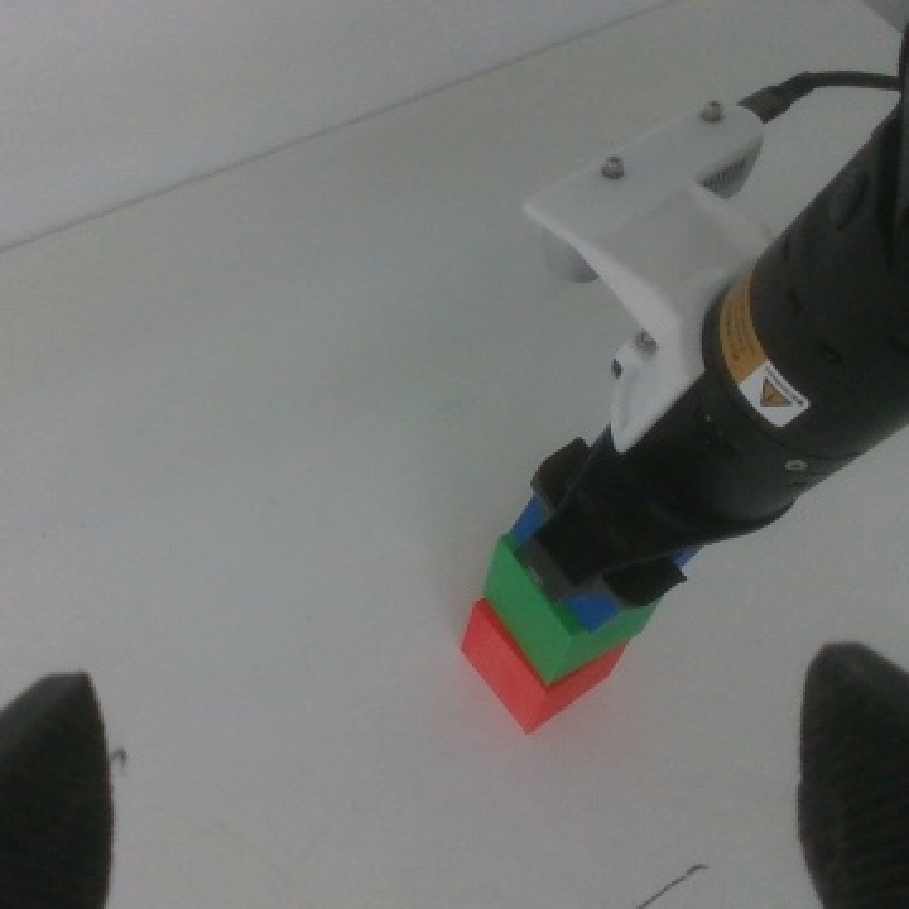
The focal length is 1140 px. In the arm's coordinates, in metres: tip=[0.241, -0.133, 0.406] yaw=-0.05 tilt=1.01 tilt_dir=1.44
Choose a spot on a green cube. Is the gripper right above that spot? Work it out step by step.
Green cube: at (556, 642)
Going straight down, the gripper lands: below the picture
Error right in the picture ≈ 0.075 m
Error up in the picture ≈ 0.155 m
Picture right, in the arm's axes = (cos(yaw), sin(yaw)) = (cos(-0.05), sin(-0.05)) = (0.999, -0.050)
Picture up, in the arm's axes = (-sin(yaw), cos(yaw)) = (0.050, 0.999)
Move = error right × picture right + error up × picture up = 0.075 × (0.999, -0.050) + 0.155 × (0.050, 0.999) = (0.083, 0.151) m
Target = tip + move = (0.241, -0.133) + (0.083, 0.151) = (0.324, 0.018) m
Distance to move = √(0.083² + 0.151²) = 0.172 m
Lined up (within 0.02 m)? 0.172 ≥ 0.02, so no
